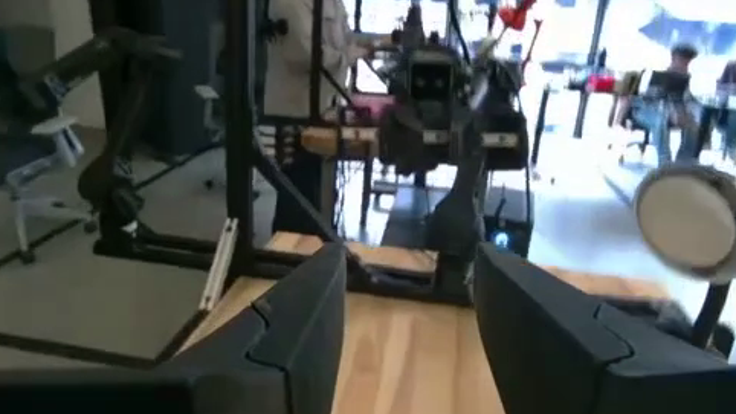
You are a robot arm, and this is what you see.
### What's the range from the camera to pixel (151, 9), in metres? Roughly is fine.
3.18

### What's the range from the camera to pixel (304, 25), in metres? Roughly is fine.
1.94

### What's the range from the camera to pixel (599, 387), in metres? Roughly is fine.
0.06

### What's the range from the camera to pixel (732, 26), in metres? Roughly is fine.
3.94

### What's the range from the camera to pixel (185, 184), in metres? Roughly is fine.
3.41

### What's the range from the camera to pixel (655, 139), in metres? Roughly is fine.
3.98

